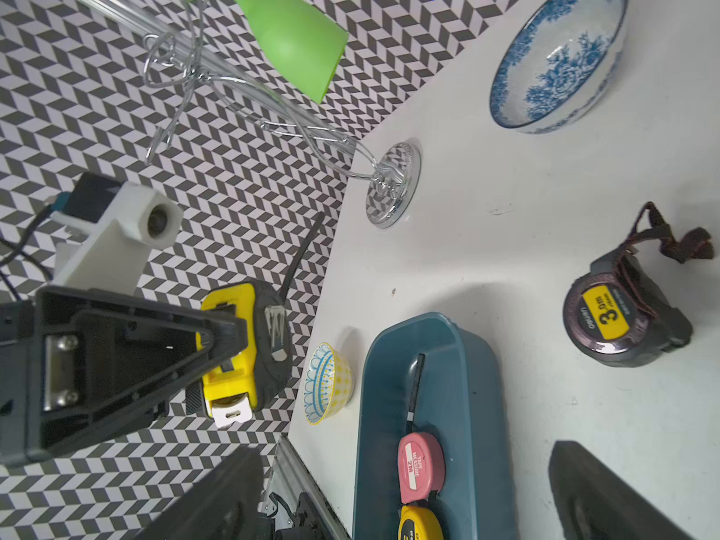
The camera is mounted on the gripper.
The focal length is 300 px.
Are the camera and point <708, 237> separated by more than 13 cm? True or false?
True
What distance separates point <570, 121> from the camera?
25.2 cm from the camera.
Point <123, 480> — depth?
About 57.9 cm.
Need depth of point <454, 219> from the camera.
Approximately 37.3 cm.
